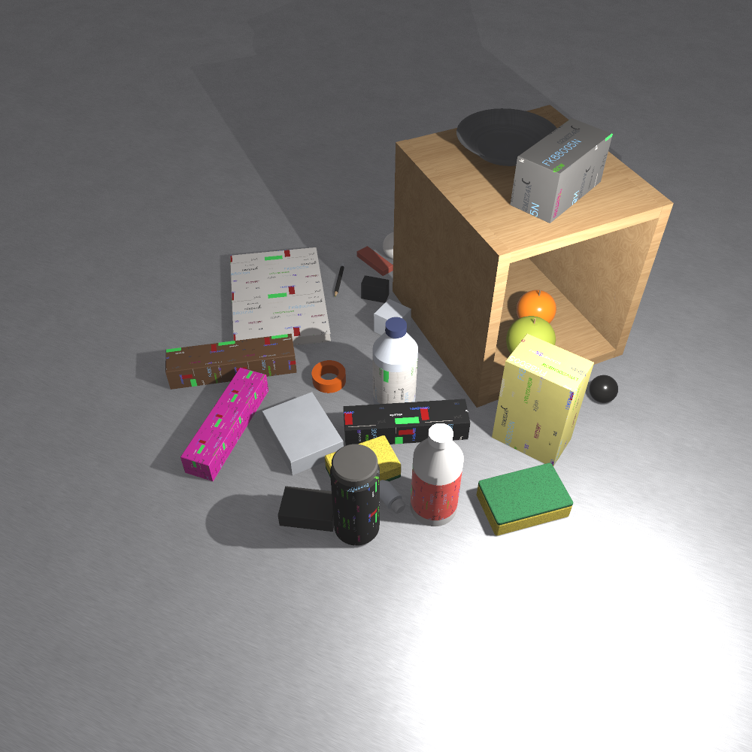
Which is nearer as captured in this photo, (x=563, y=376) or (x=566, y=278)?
(x=563, y=376)

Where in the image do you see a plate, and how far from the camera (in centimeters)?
(502, 134), 114.2 centimeters

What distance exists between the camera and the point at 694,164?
1.628 metres

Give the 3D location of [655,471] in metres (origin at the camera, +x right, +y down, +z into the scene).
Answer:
(0.397, 0.135, 1.081)

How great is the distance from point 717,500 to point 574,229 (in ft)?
1.386

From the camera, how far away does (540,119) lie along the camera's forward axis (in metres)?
1.134

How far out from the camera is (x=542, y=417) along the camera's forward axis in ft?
3.380

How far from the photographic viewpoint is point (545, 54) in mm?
1987

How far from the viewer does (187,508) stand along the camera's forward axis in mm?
1038

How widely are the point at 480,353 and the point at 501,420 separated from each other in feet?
0.331

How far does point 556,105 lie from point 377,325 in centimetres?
88.7

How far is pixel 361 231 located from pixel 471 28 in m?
0.976

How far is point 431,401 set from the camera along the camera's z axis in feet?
3.665

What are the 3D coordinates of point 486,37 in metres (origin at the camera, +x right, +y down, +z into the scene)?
(0.299, -0.913, 2.056)

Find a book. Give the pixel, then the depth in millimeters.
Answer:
[279, 296], 1307 millimeters

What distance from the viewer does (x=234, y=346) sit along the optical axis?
1.195m

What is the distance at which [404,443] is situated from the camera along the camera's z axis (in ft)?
3.653

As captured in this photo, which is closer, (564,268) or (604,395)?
(604,395)

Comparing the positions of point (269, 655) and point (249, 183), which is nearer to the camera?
point (269, 655)
